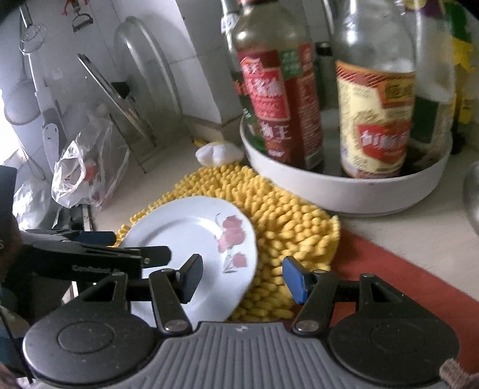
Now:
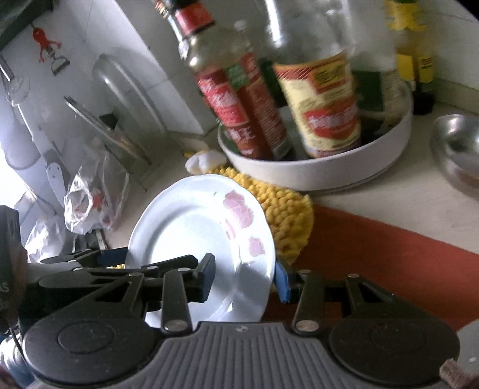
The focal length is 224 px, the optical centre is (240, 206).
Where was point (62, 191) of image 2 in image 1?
[54, 156]
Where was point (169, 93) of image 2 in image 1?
[193, 72]
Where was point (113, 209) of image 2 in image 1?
[105, 185]
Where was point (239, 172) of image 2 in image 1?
[257, 174]
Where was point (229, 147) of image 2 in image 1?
[252, 144]
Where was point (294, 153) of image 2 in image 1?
[323, 167]
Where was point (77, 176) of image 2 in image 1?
[73, 142]
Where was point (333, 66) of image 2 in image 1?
[406, 83]
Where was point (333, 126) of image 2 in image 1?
[386, 147]
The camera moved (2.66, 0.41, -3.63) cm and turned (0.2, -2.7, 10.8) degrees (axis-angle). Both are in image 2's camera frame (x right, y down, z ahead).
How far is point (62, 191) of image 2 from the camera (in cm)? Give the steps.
Match in image 1: (54, 156)
Lens distortion: too large to triangulate
Estimated depth ≈ 38.2 cm
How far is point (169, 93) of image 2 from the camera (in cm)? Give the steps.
Match in image 1: (193, 72)
Lens distortion: too large to triangulate
Estimated depth ≈ 34.7 cm
